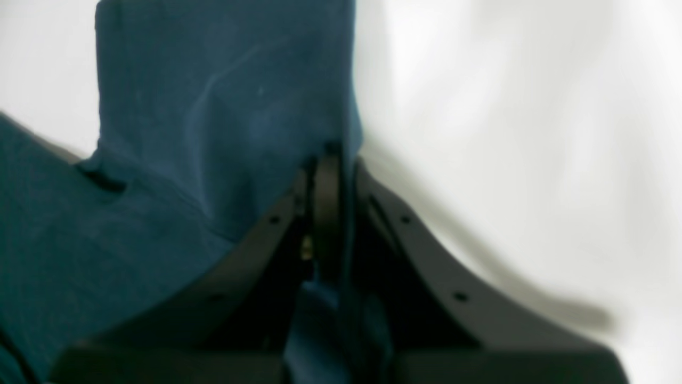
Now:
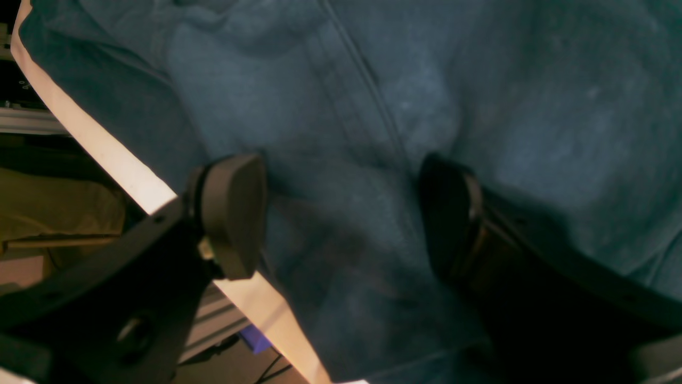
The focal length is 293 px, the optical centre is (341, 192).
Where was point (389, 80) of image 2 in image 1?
out of view
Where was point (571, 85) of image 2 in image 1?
out of view
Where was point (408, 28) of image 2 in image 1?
out of view
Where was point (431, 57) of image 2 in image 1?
out of view
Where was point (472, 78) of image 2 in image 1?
out of view
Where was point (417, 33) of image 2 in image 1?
out of view
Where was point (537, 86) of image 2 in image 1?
out of view
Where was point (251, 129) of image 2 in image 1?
out of view
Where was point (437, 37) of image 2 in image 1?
out of view
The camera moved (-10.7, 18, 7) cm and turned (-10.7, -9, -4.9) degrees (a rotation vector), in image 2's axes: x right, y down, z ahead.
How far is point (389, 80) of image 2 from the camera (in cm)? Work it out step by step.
Same point in image 1: out of view, so can't triangulate
Depth ≈ 10.9 cm
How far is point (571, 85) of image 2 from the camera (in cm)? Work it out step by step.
Same point in image 1: out of view, so can't triangulate
Depth ≈ 9.8 cm
